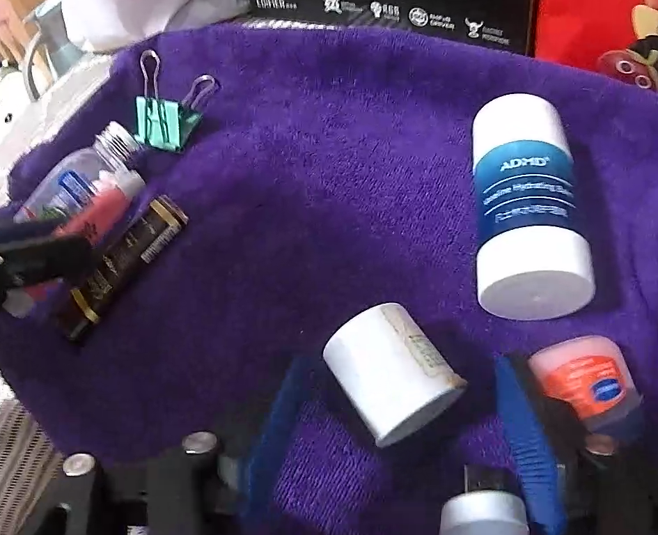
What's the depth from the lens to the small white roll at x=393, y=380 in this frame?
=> about 10.5 cm
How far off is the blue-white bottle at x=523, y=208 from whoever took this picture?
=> about 11.2 cm
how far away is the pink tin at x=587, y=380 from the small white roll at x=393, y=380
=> about 5.3 cm
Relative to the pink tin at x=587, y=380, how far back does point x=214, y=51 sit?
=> about 12.5 cm
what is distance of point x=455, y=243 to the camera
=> about 14.8 cm
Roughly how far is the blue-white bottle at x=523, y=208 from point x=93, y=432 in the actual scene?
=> about 17.2 cm
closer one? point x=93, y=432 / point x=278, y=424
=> point x=278, y=424
